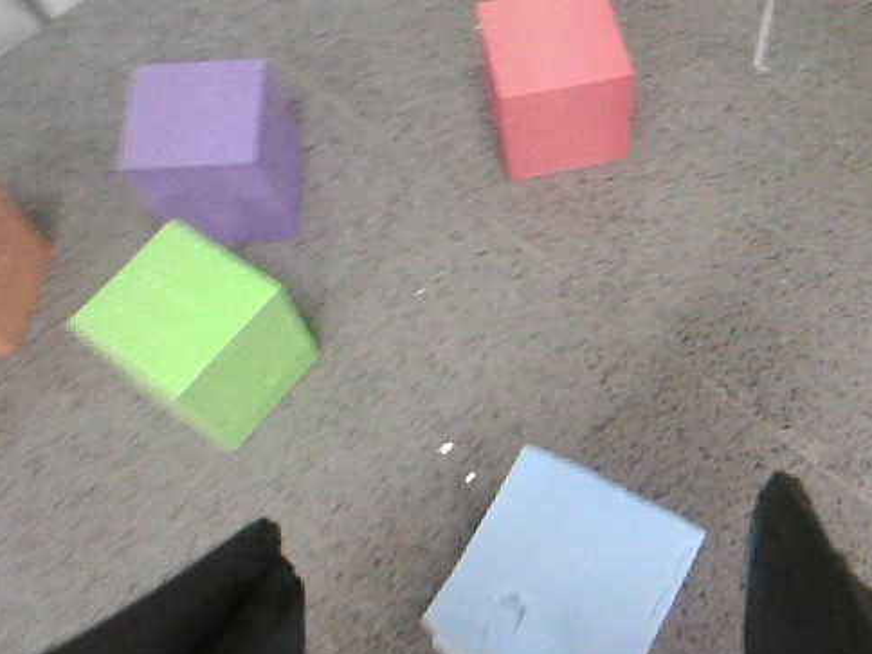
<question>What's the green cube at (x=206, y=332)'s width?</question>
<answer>About 83 mm</answer>
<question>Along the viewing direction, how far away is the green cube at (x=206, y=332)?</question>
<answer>About 348 mm</answer>
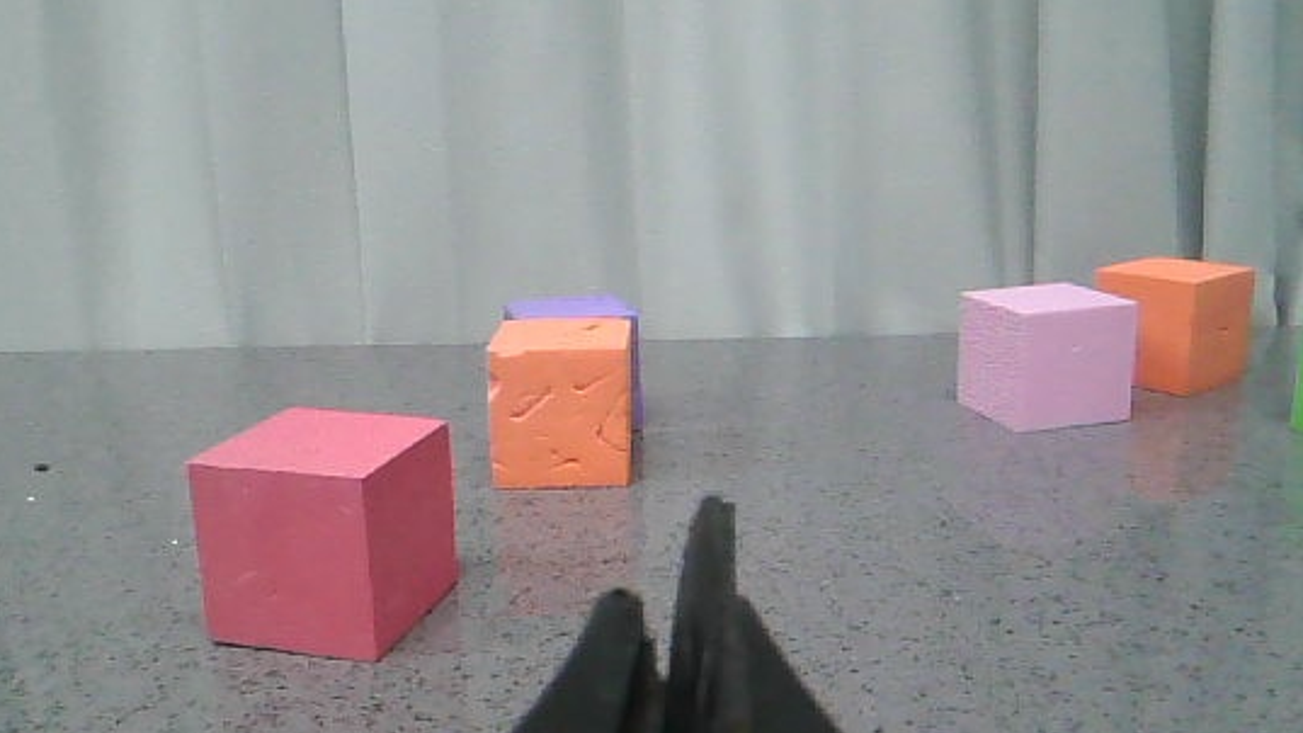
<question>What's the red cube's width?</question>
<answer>About 81 mm</answer>
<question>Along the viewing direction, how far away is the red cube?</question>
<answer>About 359 mm</answer>
